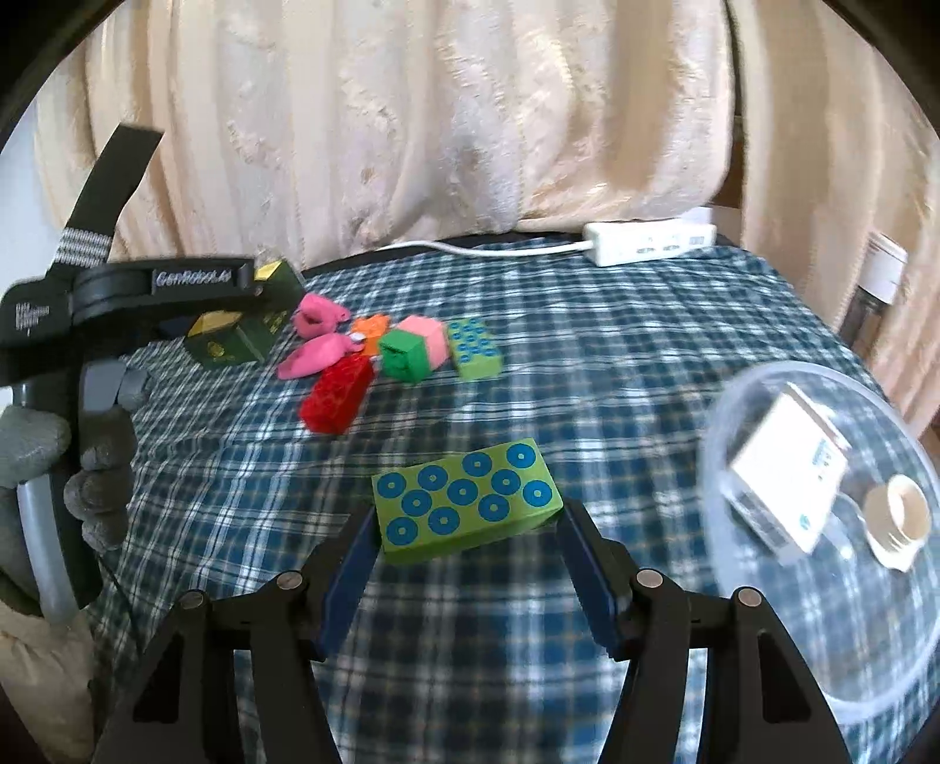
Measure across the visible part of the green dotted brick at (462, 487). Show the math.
Real size ≈ 3.1 cm
Edge pixels: (454, 456), (477, 545)
Apparent size = √((477 − 454)² + (545 − 456)²) = 92 px
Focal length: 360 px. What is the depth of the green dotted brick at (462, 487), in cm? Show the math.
Depth = focal length × real size / apparent size = 360 × 3.1 / 92 = 12.1 cm
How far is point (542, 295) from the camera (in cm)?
31.8
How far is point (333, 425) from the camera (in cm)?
22.4
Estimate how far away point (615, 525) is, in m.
0.160
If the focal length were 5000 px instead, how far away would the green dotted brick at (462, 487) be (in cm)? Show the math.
Depth = focal length × real size / apparent size = 5000 × 3.1 / 92 = 168.5 cm
